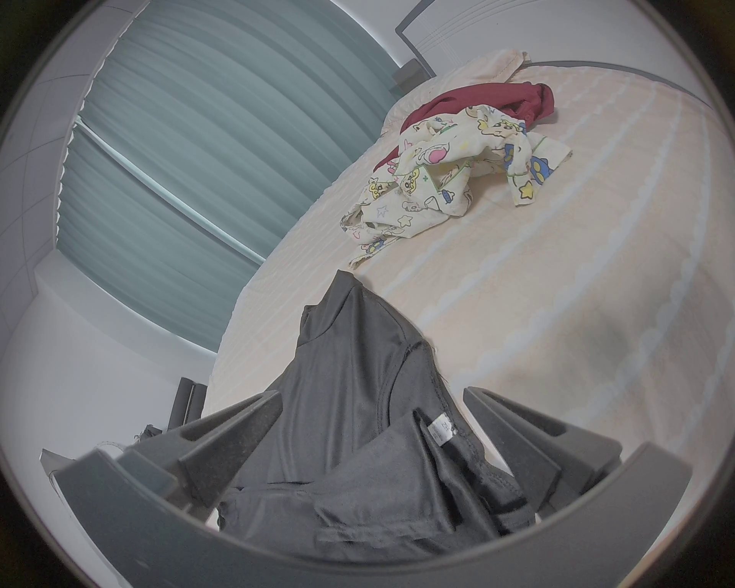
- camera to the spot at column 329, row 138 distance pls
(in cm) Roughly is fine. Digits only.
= 115
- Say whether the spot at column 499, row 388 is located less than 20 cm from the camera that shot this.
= yes
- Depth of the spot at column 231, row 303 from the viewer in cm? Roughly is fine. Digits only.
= 175
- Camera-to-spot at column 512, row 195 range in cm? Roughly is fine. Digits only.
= 18
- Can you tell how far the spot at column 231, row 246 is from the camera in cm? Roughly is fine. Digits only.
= 143
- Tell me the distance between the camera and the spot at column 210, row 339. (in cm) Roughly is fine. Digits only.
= 196
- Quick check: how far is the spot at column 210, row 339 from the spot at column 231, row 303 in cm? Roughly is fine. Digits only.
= 70
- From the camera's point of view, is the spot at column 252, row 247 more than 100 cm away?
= yes
